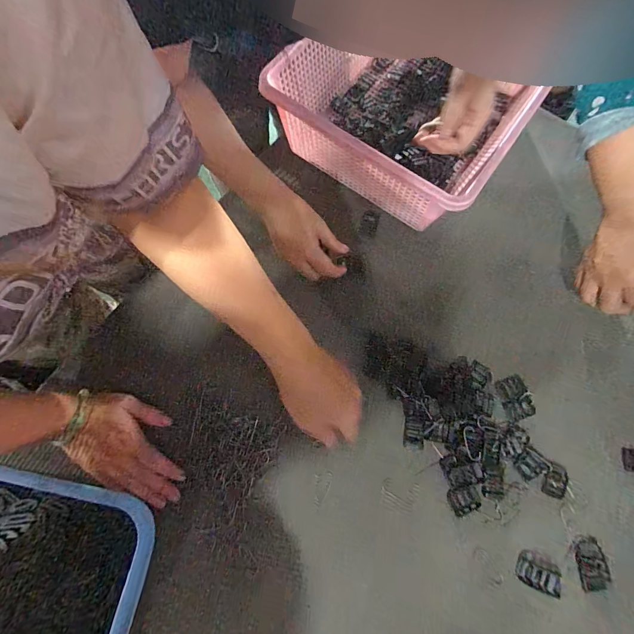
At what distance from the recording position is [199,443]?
435 mm

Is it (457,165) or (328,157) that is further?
(457,165)

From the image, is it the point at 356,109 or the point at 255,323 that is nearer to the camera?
the point at 255,323

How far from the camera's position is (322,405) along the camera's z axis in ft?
1.118

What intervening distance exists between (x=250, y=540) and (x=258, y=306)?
28.8 centimetres

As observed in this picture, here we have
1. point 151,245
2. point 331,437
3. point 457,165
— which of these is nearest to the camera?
point 151,245

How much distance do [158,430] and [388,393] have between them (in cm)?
28.8

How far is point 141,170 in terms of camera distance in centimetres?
23.1

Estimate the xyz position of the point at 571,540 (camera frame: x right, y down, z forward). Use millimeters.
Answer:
(301, 265, 420)

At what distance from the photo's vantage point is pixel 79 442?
1.357 ft

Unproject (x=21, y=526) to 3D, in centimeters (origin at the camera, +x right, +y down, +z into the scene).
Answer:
(-33.3, 23.6, 40.0)

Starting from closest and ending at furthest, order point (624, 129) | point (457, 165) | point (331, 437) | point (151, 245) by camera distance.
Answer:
point (151, 245) → point (331, 437) → point (624, 129) → point (457, 165)

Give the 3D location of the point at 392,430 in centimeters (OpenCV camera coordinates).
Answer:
(9.5, 14.3, 44.8)

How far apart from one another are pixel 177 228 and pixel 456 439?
15.68 inches

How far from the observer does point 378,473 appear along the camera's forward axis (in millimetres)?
441

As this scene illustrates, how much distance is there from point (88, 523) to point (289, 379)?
303 millimetres

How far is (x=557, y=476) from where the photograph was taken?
43.4 cm

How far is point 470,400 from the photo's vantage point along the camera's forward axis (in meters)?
0.460

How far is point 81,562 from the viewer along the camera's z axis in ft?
1.317

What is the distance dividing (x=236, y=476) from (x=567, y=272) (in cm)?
53.5

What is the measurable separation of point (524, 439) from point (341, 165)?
1.417 feet

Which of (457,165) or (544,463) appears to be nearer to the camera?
(544,463)

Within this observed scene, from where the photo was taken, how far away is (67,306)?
1.799 ft
